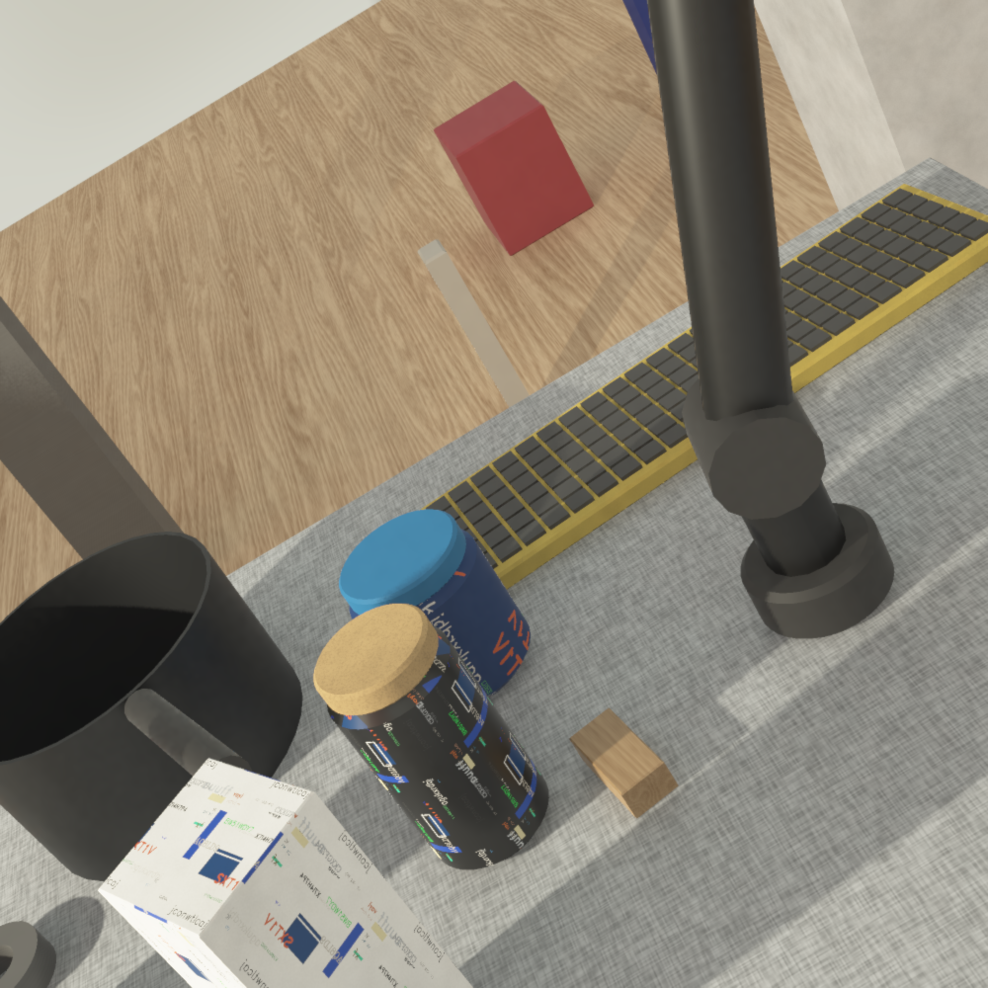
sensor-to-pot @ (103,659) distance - 107.7 cm
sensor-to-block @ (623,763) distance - 78.7 cm
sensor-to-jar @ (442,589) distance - 87.3 cm
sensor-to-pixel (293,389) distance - 309.9 cm
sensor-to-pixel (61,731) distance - 106.1 cm
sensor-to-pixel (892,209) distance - 109.1 cm
